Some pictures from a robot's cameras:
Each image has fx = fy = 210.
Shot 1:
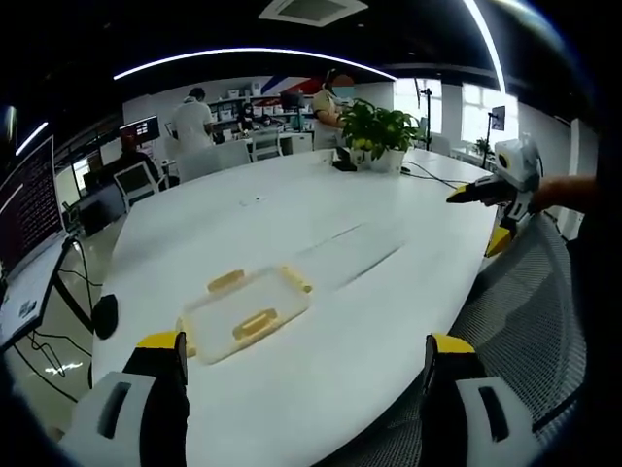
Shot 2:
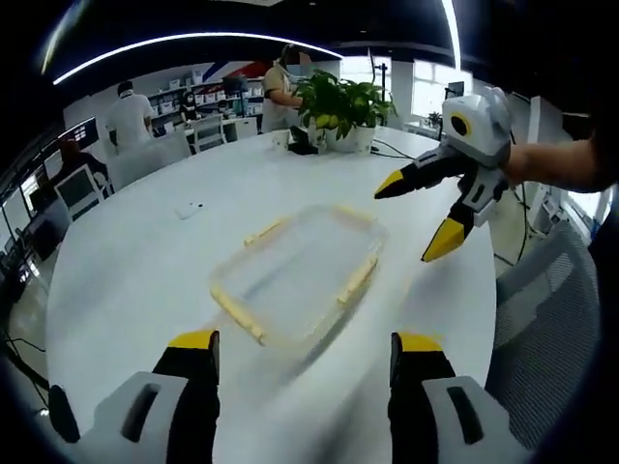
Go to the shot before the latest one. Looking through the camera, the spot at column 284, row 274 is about 0.326 metres away.
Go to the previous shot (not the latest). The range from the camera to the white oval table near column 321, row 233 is 0.426 metres.
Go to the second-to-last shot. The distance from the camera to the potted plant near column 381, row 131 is 0.724 metres.
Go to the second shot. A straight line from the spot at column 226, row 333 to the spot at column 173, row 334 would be 0.069 metres long.
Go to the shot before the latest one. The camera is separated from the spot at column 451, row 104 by 3.298 metres.
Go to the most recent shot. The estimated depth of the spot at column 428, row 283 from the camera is 0.238 metres.
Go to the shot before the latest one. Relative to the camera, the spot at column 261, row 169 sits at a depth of 0.947 metres.
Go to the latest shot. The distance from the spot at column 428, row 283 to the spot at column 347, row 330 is 0.135 metres.
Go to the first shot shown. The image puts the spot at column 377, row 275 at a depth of 0.313 metres.
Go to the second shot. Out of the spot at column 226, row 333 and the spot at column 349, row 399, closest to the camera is the spot at column 349, row 399.
